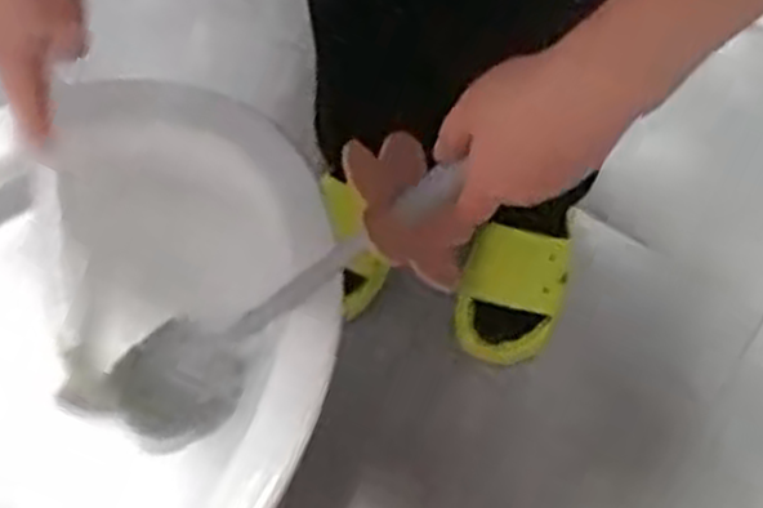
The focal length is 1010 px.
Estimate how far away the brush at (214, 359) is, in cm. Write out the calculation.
Edges: (59, 390), (457, 191)
Actual size across the line of sight ≈ 30.5 cm
Size in pixels = √((457 − 59)² + (390 − 191)²) = 445 px
Distance from the camera = focal length × actual size ÷ size in pixels = 1010 × 30.5 ÷ 445 = 69.2 cm
